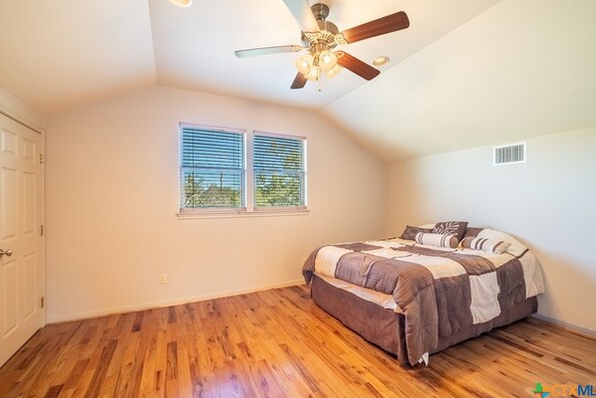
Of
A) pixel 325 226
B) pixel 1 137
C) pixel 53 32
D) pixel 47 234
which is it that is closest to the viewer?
pixel 53 32

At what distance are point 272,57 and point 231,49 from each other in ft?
1.32

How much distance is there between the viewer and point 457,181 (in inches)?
146

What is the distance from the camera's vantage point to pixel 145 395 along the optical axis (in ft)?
5.70

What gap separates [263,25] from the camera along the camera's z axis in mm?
2103

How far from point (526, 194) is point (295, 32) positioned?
3.07 metres

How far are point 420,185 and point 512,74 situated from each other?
210cm

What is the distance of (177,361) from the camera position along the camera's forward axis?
2118mm

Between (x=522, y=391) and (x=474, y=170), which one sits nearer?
(x=522, y=391)

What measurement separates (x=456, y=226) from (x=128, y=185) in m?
4.13

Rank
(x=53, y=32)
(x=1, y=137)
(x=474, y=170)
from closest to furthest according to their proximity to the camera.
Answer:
(x=53, y=32) < (x=1, y=137) < (x=474, y=170)

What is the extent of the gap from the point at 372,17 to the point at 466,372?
2847 millimetres

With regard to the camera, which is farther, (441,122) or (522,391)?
(441,122)

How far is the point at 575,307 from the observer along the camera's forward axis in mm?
2583

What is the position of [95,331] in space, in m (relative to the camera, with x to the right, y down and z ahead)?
(-2.06, 1.34, 2.61)

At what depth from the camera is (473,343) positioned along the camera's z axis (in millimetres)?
2369

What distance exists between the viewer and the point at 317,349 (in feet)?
7.48

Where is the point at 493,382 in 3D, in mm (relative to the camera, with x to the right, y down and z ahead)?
(1395, 1308, 1844)

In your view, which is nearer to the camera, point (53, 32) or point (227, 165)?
point (53, 32)

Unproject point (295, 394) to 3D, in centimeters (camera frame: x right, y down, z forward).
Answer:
(-2, 132, 174)

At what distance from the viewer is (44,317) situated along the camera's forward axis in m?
2.72

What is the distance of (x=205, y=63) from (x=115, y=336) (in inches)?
114

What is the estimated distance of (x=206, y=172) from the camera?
3.51 m
